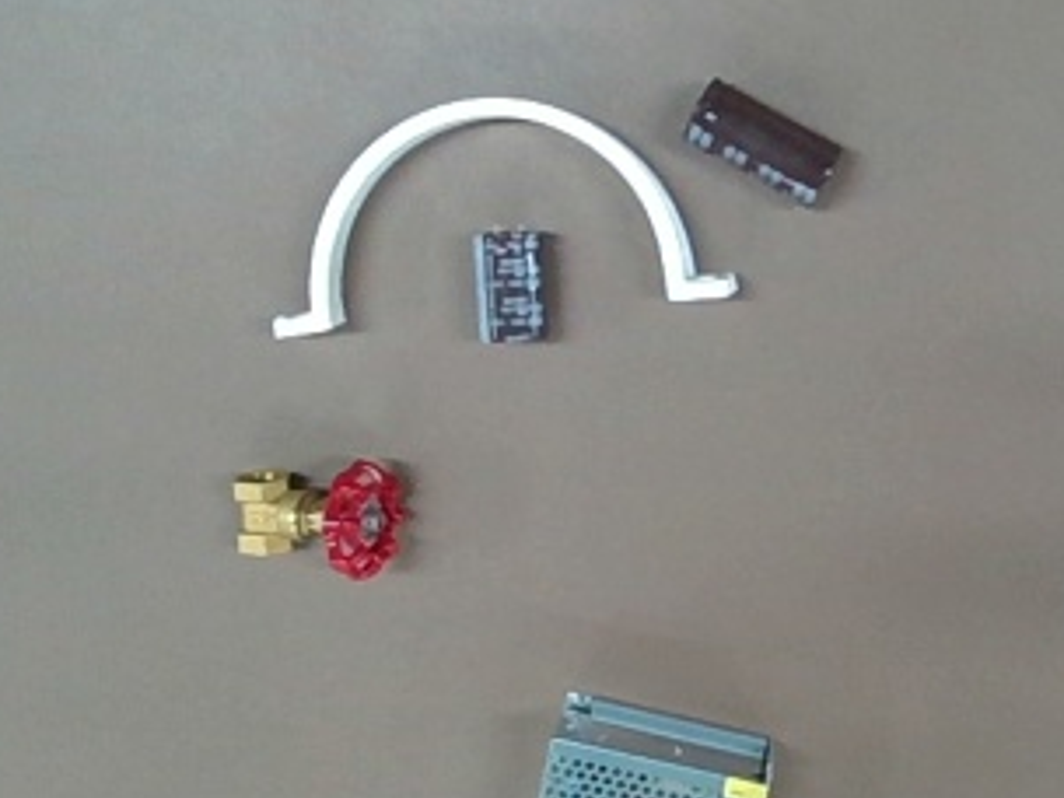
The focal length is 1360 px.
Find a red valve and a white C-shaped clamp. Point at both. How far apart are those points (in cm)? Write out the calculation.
Red valve: at (365, 509), depth ≈ 59.2 cm
White C-shaped clamp: at (327, 271), depth ≈ 58.1 cm
Gap in the image plane ≈ 10.4 cm
Depth gap = 59.2 - 58.1 = 1.1 cm
Total distance = sqrt(gap in the image plane^2 + depth gap^2) = sqrt(10.4^2 + 1.1^2) = 10.5 cm
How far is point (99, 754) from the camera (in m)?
0.655
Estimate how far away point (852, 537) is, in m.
0.613
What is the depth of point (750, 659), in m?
0.627
